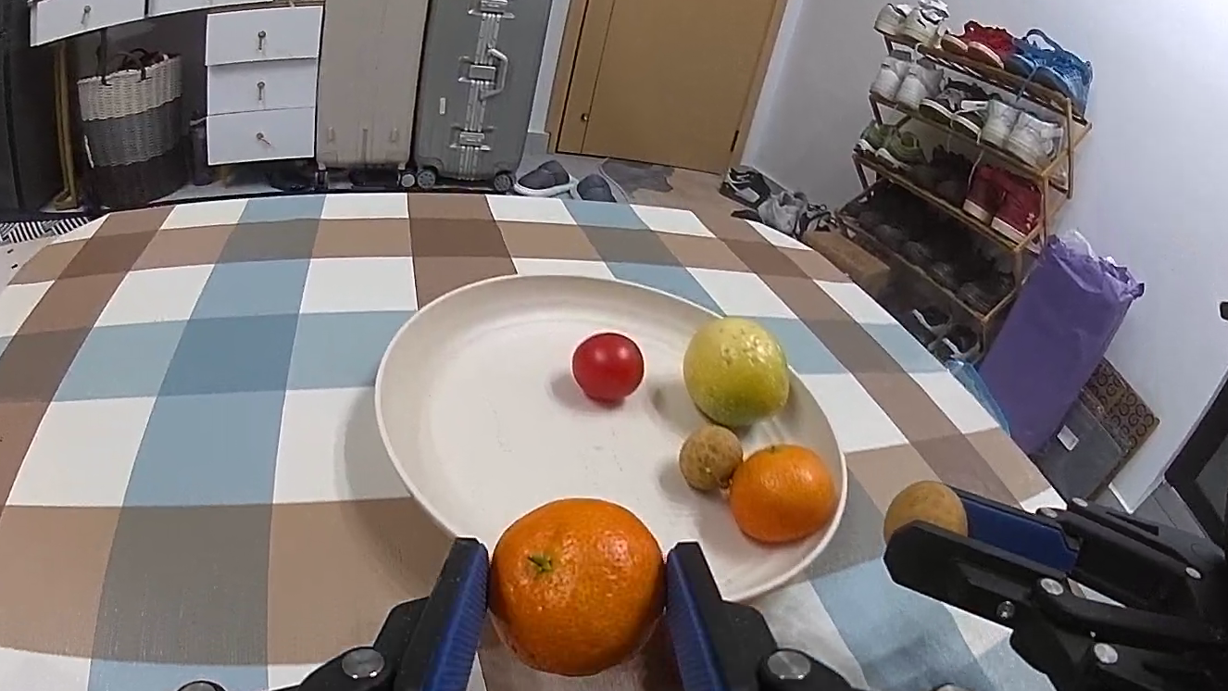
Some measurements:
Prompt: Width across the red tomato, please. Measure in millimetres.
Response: 32 mm

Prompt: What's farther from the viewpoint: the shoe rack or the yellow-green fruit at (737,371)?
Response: the shoe rack

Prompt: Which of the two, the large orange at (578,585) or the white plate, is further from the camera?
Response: the white plate

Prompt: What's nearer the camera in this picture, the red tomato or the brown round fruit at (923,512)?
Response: the brown round fruit

